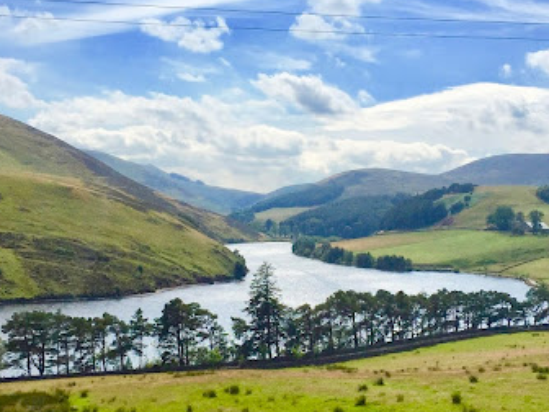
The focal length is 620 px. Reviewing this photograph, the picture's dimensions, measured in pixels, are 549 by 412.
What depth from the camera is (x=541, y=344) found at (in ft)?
247

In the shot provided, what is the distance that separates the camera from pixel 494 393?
37.7 m

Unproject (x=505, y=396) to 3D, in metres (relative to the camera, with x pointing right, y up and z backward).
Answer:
(13.87, -11.44, -36.31)

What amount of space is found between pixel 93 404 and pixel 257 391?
10659 millimetres

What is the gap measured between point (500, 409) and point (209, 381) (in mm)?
22910

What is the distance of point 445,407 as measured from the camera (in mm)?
33704

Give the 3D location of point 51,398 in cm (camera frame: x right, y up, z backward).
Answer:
(-1538, -1333, -4266)

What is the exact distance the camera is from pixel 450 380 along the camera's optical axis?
44516 millimetres

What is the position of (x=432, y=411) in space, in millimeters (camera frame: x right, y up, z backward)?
(8600, -11202, -33070)

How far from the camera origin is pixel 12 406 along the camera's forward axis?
38.7 meters

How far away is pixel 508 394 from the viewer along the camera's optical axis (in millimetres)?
36739

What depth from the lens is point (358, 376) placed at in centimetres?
5090

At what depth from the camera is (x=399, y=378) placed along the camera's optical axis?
4813 cm

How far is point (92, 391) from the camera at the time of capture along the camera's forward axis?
153ft

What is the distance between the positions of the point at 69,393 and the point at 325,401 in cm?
2065
